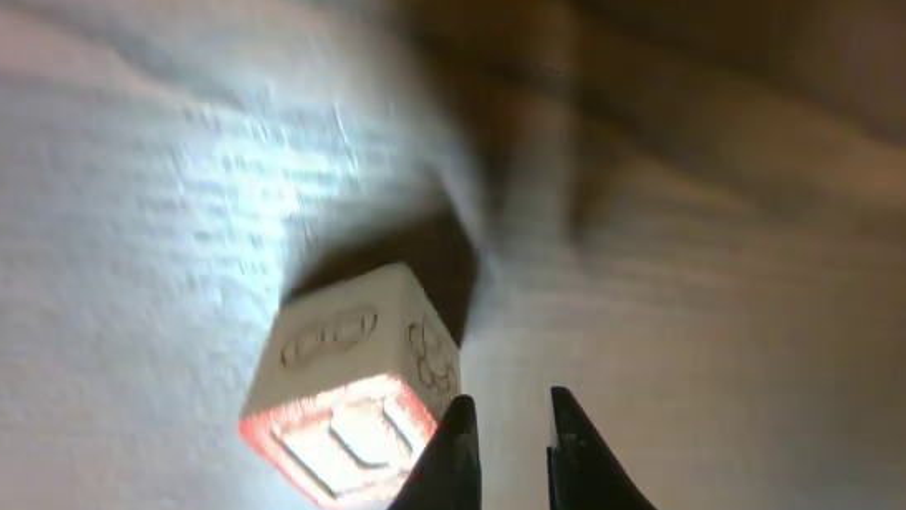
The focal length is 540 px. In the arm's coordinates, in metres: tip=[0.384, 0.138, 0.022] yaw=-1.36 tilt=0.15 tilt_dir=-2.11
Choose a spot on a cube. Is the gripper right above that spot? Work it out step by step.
Cube: at (355, 389)
Spot straight below the gripper: (483, 325)
Error right in the image: about -0.023 m
Error up in the image: about 0.011 m (measured parallel to the ground, though from here the point appears below the landing spot)
Image right, in the arm's axes = (cos(yaw), sin(yaw)) = (cos(-1.36), sin(-1.36)) = (0.209, -0.978)
Image up, in the arm's axes = (-sin(yaw), cos(yaw)) = (0.978, 0.209)
Move = error right * image right + error up * image up = -0.023 * (0.209, -0.978) + 0.011 * (0.978, 0.209) = (0.006, 0.025) m
Goal = tip + move = (0.384, 0.138) + (0.006, 0.025) = (0.390, 0.163) m
Length of the move = sqrt(0.006^2 + 0.025^2) = 0.026 m
Lined up (within 0.02 m)? 0.026 >= 0.02, so no
